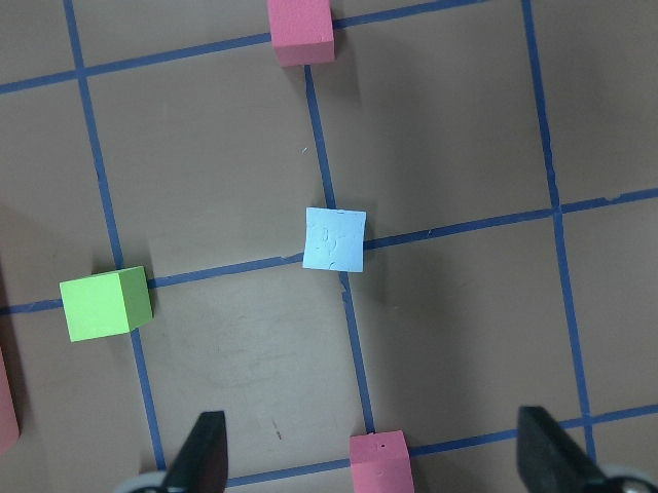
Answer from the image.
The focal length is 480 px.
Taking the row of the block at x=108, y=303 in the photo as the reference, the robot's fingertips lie below it.
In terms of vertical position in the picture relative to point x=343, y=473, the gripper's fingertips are further up.
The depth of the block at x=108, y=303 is 47.1 cm.
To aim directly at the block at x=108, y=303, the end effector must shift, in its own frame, down.
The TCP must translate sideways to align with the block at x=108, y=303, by 23.5 cm to the left.
